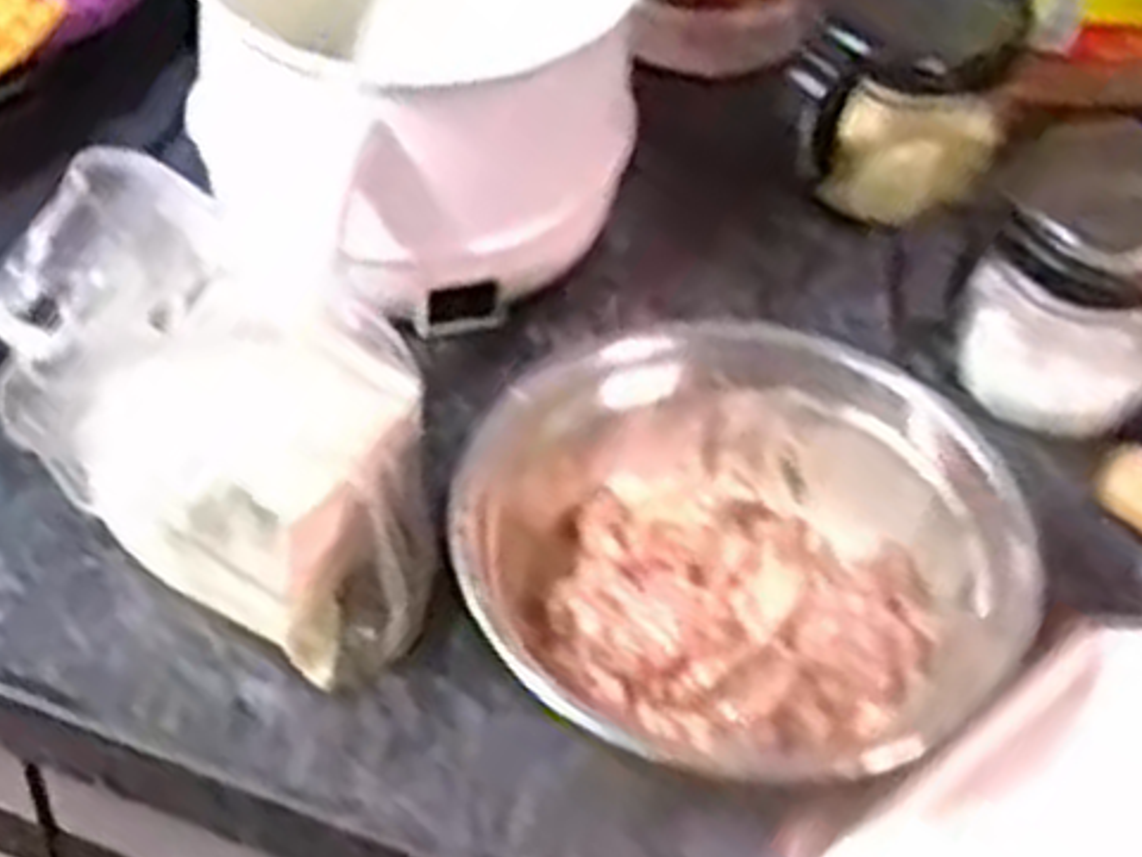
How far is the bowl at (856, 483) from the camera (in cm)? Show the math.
Edges: (448, 557), (1043, 560)
True size ≈ 19.8 cm
Size in the image = sqrt((1043 - 448)^2 + (560 - 557)^2) = 595 px
Focal length ≈ 1850 px
Depth = focal length * true size / size in the image = 1850 * 19.8 / 595 = 61.6 cm
